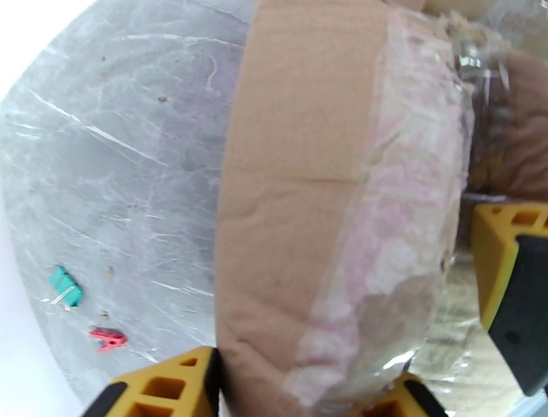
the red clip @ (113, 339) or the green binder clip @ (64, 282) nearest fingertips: the red clip
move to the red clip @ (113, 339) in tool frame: left by 17.6 cm; down by 16.3 cm; forward by 11.5 cm
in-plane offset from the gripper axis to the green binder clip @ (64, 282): left by 25.0 cm; down by 11.5 cm
